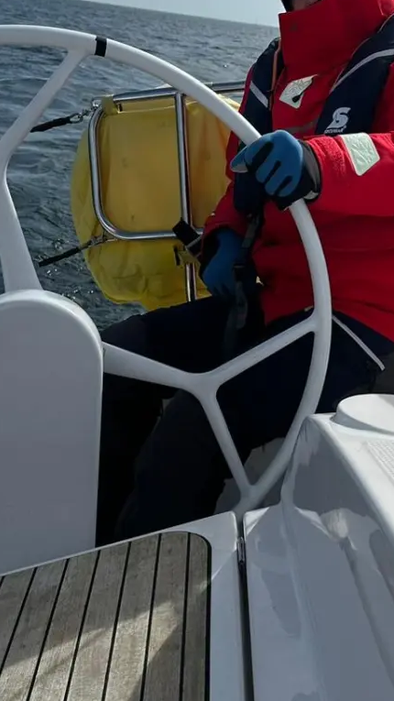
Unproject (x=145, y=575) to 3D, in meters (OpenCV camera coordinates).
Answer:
(-0.07, 0.29, 1.18)

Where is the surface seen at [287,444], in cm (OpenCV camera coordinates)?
(15, 15, 143)

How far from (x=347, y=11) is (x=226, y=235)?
0.52 m

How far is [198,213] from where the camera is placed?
2.13m

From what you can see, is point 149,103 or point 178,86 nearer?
point 178,86

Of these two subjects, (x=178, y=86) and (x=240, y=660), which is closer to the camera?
(x=240, y=660)

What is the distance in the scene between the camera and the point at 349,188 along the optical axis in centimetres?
137

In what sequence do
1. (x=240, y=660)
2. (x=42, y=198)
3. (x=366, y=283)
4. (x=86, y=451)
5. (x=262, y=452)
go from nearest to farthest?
(x=240, y=660), (x=86, y=451), (x=366, y=283), (x=262, y=452), (x=42, y=198)

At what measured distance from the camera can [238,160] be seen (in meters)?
1.36

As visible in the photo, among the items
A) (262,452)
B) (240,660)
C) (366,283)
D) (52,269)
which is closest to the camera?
(240,660)

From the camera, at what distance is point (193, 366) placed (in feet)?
5.68

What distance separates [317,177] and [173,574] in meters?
0.62

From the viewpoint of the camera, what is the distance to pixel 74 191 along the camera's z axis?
7.48 ft

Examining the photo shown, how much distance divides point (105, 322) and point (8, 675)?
2.71 meters

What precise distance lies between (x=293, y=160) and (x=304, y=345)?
35 centimetres

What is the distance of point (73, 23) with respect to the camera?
878 inches

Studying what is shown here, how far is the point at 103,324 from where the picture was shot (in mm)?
3700

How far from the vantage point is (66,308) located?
1.24m

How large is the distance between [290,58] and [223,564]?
3.50 feet

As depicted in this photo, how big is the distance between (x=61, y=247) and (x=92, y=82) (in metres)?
4.15

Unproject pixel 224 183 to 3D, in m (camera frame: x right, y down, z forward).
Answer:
(0.07, -0.41, 2.12)

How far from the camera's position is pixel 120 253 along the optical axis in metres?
2.16

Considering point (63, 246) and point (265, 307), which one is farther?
point (63, 246)
